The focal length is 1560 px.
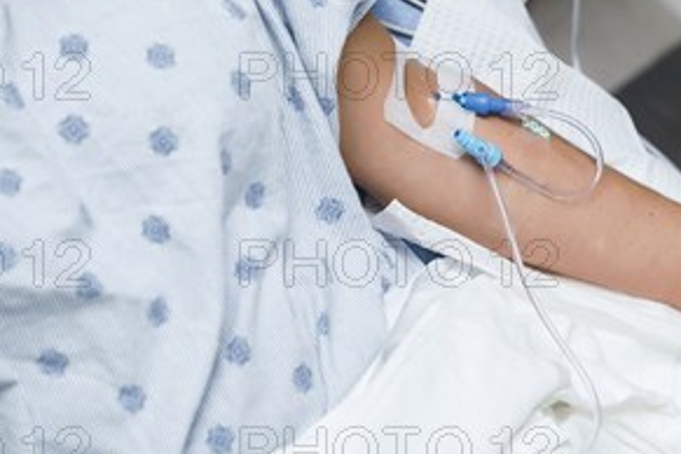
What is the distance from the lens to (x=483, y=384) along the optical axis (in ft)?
3.57

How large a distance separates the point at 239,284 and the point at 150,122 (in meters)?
0.13

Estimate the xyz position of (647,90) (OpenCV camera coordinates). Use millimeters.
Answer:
(383, -171, 1926)

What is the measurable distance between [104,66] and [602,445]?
0.44 meters

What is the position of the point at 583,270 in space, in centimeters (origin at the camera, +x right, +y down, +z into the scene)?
(19, 3, 122)

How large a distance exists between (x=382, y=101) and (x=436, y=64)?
71 mm

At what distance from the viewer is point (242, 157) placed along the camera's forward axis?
3.63 ft

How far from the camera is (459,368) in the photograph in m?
1.10

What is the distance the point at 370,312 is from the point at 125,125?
23 cm

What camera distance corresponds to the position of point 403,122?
122cm

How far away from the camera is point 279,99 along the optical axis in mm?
1136

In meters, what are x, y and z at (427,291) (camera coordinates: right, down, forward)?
(0.06, 0.05, 1.17)

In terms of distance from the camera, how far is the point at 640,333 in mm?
1178

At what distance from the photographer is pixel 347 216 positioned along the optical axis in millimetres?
1177

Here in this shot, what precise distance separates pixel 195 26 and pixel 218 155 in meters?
0.09

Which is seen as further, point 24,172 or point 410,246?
point 410,246

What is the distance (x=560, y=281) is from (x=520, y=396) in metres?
0.16

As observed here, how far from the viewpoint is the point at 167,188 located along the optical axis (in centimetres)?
108
